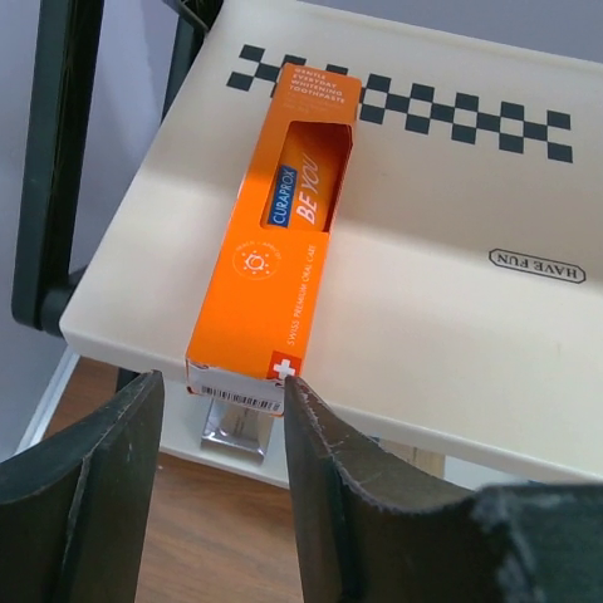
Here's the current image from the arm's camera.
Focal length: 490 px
**Pushed sideways the short way to the frame's border, which border does the checkered strip hit, left or right?**
Right.

**To slide the checkered strip away from the centre of the photo, which side of it should I push, left or right?**
Left.

